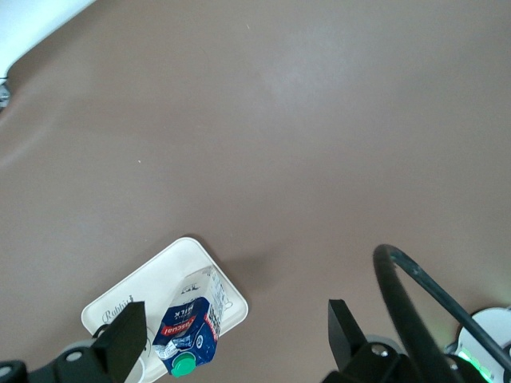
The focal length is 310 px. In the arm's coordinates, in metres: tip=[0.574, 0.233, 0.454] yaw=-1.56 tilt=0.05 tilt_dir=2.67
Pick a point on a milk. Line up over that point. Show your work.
Milk: at (187, 331)
Spot straight below the gripper: (254, 186)
Gap right in the image ≈ -0.088 m
Gap up in the image ≈ -0.165 m
Image right, in the arm's axes = (cos(yaw), sin(yaw)) = (cos(-1.56), sin(-1.56)) = (0.011, -1.000)
Image up, in the arm's axes = (-sin(yaw), cos(yaw)) = (1.000, 0.011)
Move = gap right * image right + gap up * image up = -0.088 * (0.011, -1.000) + (-0.165) * (1.000, 0.011) = (-0.166, 0.086) m
Goal = tip + move = (0.574, 0.233) + (-0.166, 0.086) = (0.408, 0.319) m
Distance to move = sqrt((-0.166)^2 + 0.086^2) = 0.187 m
Already lined up (within 0.02 m)? 0.187 >= 0.02, so no
